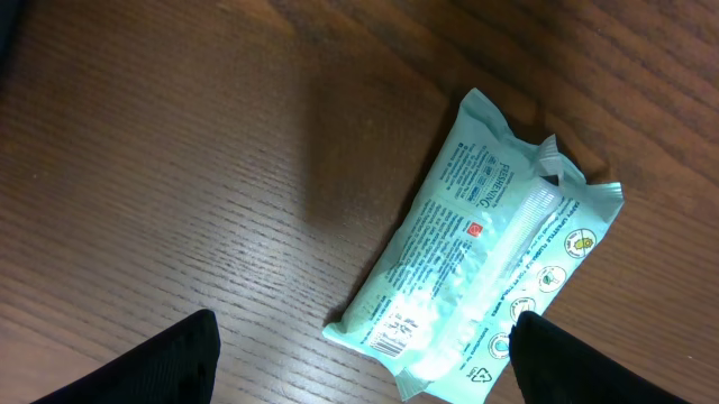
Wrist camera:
Estimate the true distance between the surface at column 476, row 356 and the surface at column 344, row 27.
[1] 12.5 inches [2] 6.2 inches
[2] 6.2 inches
Tell me how far into the scene the surface at column 184, row 230 sits, measured from the camera.
[1] 60.7 inches [2] 29.1 inches [3] 6.7 inches [4] 14.0 inches
[3] 6.7 inches
Check whether the distance from the camera to the surface at column 392, row 39 exceeds 3 inches.
[1] No [2] Yes
[2] Yes
What's the depth of the surface at column 670, row 117 in this frame?
[1] 3.5 inches [2] 6.6 inches
[2] 6.6 inches
